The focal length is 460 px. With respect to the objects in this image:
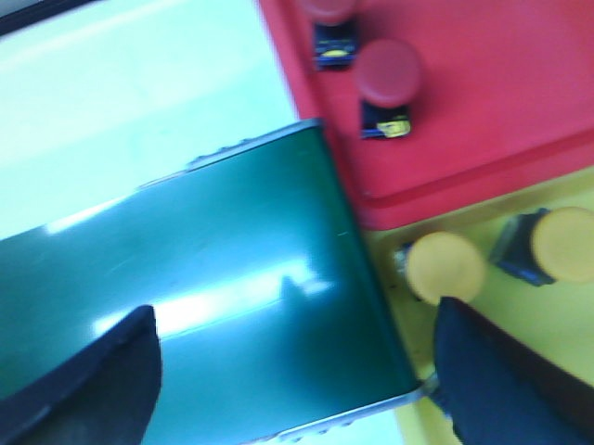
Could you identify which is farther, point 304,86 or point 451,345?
point 304,86

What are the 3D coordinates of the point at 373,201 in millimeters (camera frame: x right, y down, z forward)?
(52, -7, 302)

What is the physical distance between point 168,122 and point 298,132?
0.131 meters

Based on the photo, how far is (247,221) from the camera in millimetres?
251

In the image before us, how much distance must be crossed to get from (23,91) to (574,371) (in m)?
0.433

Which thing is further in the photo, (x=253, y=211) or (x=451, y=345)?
(x=253, y=211)

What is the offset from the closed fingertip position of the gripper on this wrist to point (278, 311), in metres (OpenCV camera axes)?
(-0.011, 0.021, 0.128)

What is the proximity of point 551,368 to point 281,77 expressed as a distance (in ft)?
0.834

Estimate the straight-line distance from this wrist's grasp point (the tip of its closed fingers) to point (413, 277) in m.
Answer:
0.129

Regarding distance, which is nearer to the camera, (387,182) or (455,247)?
(455,247)

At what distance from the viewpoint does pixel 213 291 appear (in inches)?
9.82

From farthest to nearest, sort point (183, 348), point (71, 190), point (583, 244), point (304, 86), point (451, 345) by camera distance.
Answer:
point (71, 190) → point (304, 86) → point (183, 348) → point (583, 244) → point (451, 345)

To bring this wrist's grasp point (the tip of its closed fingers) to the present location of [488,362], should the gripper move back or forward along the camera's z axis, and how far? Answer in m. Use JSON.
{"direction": "back", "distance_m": 0.030}

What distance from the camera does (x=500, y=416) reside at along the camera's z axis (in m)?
0.083

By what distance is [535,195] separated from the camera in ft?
0.973

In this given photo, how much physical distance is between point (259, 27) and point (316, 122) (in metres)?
0.127

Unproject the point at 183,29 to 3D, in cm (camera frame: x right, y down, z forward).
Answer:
(-8.3, -13.7, 34.5)

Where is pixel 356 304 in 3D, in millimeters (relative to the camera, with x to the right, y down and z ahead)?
(33, 49, 241)

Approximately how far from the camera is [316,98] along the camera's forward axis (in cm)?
30.5

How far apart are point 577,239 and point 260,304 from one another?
16.2cm

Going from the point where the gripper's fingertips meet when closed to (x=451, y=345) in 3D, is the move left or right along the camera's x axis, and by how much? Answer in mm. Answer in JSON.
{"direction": "right", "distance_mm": 32}

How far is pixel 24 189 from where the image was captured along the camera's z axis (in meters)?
0.346

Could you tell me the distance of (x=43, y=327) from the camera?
0.257 metres

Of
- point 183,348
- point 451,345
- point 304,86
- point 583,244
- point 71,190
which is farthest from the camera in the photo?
point 71,190

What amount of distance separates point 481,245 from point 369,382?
0.411 feet

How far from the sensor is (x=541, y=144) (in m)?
0.303

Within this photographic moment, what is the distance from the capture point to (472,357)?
9.3 cm
